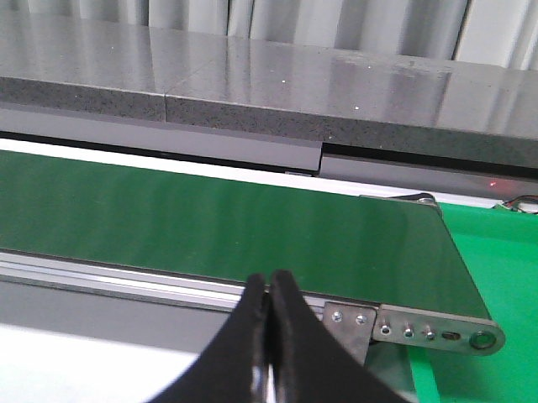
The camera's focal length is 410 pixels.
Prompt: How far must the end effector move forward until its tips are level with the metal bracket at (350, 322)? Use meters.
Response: 0.131 meters

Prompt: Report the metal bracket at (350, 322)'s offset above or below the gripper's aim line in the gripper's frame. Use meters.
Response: down 0.108 meters

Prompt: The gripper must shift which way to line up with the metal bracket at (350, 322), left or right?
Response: right

